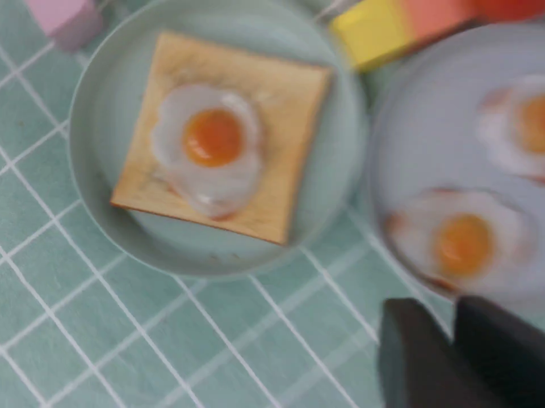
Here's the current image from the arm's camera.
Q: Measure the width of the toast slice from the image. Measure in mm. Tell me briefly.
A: Close to 109 millimeters.
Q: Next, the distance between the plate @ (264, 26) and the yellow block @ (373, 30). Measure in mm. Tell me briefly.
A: About 70 millimeters, straight-line.
